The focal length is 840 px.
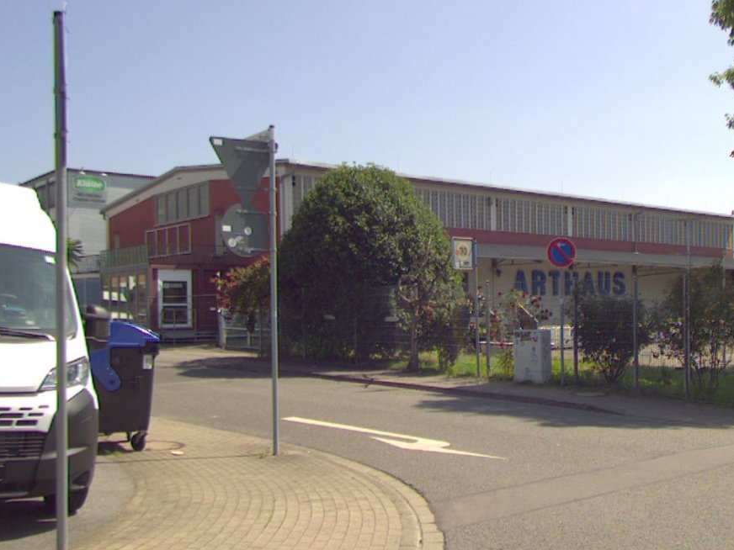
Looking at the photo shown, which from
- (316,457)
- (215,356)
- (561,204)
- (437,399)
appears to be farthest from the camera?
(561,204)

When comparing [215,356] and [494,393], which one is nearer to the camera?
[494,393]

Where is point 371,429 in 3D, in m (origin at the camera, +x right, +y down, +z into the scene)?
(0.08, 2.10, 11.74)

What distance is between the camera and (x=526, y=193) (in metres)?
46.8

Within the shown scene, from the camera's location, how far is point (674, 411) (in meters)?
13.5

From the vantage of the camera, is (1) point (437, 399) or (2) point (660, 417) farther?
(1) point (437, 399)

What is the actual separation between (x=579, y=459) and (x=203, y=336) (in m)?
30.8

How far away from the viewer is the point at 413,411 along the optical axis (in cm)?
1341

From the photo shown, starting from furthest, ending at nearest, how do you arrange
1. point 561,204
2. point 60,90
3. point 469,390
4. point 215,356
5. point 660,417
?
point 561,204
point 215,356
point 469,390
point 660,417
point 60,90

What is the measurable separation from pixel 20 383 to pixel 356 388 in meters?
12.3

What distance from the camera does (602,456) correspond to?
9.09m

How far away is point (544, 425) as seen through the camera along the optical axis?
38.0 ft

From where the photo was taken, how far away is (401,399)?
15.6 m

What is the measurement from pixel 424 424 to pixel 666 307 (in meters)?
5.95

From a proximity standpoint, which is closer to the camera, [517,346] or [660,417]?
[660,417]

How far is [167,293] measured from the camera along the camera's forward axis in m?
43.3

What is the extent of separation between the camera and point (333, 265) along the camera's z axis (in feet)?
73.7

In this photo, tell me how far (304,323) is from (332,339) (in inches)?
52.7

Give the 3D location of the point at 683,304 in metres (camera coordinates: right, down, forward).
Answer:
(5.78, 0.51, 14.92)

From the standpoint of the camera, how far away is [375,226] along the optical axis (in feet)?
73.3

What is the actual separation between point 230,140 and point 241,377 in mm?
12049

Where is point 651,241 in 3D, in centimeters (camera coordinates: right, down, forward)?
(1875, -210, 5402)

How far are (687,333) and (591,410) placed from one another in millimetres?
2603
